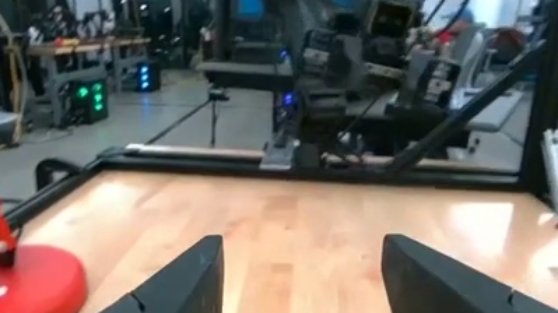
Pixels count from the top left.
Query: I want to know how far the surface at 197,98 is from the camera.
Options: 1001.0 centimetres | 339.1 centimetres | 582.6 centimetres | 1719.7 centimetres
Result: 582.6 centimetres
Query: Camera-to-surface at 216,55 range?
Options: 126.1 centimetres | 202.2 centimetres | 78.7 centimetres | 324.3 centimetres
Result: 126.1 centimetres
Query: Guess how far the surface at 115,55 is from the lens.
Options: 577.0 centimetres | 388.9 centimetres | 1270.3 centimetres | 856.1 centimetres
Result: 577.0 centimetres
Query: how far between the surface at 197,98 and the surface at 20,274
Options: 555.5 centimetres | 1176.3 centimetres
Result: 555.5 centimetres
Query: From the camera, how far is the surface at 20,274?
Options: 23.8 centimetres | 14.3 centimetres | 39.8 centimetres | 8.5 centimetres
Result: 39.8 centimetres
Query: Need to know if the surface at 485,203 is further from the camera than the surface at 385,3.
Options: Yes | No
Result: Yes
